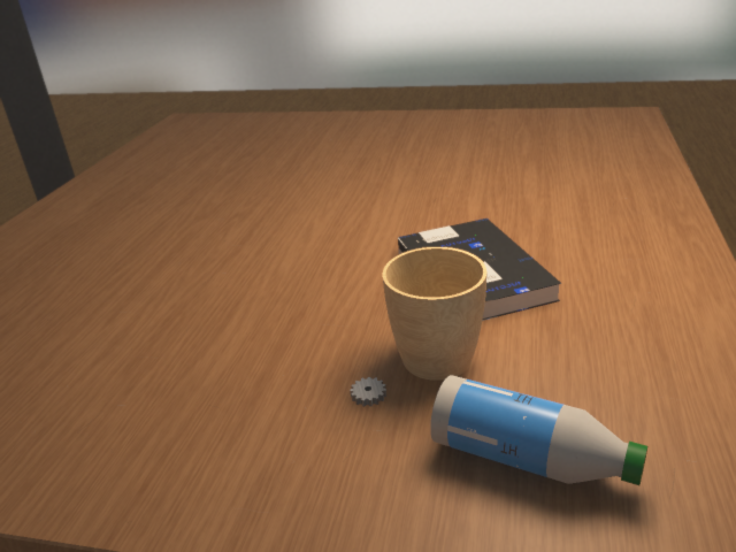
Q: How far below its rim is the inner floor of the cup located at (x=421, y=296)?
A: 9.6 cm.
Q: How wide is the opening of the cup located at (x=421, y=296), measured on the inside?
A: 9.1 cm.
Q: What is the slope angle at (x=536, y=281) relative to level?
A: 0°.
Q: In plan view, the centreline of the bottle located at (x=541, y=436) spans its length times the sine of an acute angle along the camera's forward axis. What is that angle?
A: 28°.
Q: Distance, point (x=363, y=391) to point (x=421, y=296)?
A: 12.0 cm.
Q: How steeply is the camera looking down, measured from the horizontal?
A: 30°.
